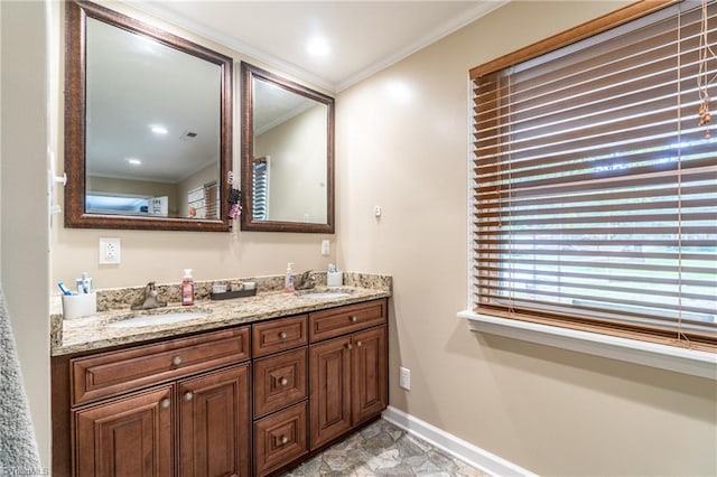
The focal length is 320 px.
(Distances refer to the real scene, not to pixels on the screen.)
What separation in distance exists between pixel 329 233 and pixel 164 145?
4.08 ft

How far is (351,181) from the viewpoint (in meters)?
2.48

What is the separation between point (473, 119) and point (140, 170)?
5.99 feet

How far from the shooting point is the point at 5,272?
1.96ft

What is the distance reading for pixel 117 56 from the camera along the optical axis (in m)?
1.61

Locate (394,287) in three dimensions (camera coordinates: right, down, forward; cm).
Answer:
(25, 33, 218)

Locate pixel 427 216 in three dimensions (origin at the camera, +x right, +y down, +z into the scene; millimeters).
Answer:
(427, -135, 1989)

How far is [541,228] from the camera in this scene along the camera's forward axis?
5.04 feet

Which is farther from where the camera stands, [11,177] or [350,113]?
[350,113]

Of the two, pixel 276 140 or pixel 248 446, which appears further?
pixel 276 140

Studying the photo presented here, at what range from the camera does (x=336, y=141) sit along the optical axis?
2582 millimetres

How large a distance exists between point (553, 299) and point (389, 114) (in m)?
1.51

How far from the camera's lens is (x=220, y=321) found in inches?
54.0

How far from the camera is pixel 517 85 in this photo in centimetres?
162

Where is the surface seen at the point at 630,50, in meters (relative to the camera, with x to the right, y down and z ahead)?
(1.10, -0.76, 1.30)

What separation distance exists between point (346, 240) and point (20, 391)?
2.13m

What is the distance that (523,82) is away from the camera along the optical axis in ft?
5.23

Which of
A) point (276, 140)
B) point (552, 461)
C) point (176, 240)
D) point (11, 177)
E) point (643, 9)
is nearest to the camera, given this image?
point (11, 177)

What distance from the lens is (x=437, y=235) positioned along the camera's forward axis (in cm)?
194

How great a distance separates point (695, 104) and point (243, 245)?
7.30 feet

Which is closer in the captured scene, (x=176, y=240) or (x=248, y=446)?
(x=248, y=446)

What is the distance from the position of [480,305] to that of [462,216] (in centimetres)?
50

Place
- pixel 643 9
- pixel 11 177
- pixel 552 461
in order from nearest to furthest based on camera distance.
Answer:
pixel 11 177, pixel 643 9, pixel 552 461
